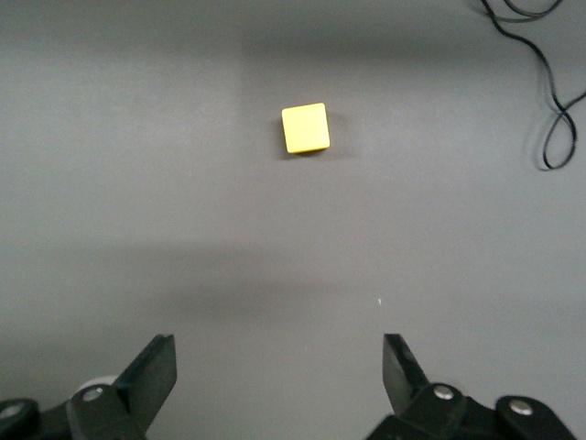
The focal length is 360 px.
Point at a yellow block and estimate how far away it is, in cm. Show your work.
Location: (306, 121)
Edges: (302, 105), (309, 150)
Size in pixels = √((309 − 302)² + (150 − 105)²) = 46 px
Physical size ≈ 5.2 cm
Depth = focal length × physical size ÷ size in pixels = 360 × 5.2 ÷ 46 = 40.7 cm
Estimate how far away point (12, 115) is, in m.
0.472
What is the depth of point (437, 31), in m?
0.433
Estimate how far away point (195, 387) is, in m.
0.525
